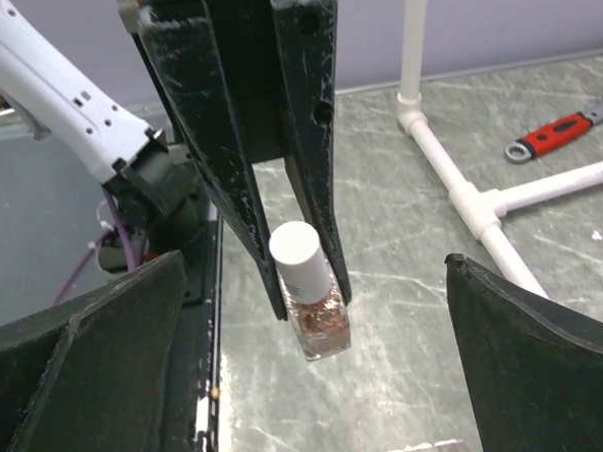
Operator: How far should you strafe to line up with the white cap at x=294, y=243? Reply in plain English.
Robot: 5 mm left to line up with the white cap at x=294, y=243.
Operator: In this image, how far are the gripper's fingertips from the bottle? Tell me briefly.
Robot: Something like 9 mm.
